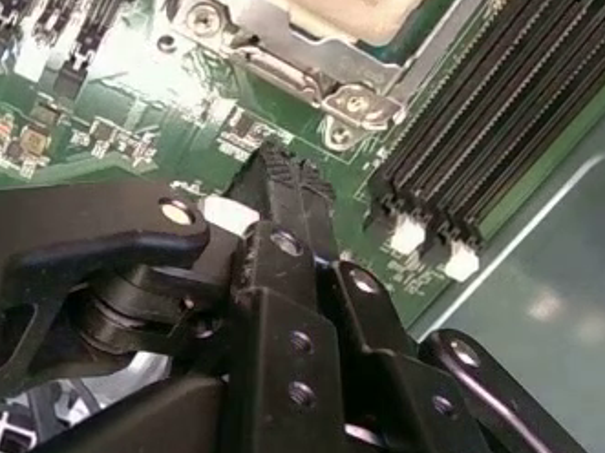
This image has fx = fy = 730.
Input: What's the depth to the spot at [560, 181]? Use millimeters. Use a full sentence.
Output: In this image, the depth of the spot at [560, 181] is roughly 223 mm.
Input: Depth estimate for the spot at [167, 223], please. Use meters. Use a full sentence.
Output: Measured from the camera, the spot at [167, 223] is 0.110 m away.
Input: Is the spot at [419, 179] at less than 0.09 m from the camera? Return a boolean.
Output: False
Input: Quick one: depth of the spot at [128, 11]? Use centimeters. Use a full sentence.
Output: The spot at [128, 11] has a depth from the camera of 18.6 cm.
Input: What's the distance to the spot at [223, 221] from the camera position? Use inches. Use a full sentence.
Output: Along the camera's viewing axis, the spot at [223, 221] is 5.2 in out.
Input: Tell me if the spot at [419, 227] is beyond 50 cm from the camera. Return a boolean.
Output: False
